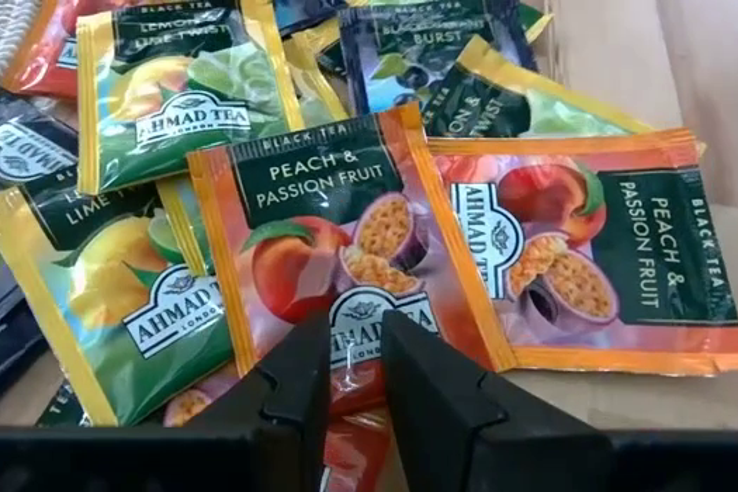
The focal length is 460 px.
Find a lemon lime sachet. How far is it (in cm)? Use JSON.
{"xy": [184, 83], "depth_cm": 12.7}
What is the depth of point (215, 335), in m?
0.100
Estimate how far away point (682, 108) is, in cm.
13.0
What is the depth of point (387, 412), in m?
0.097
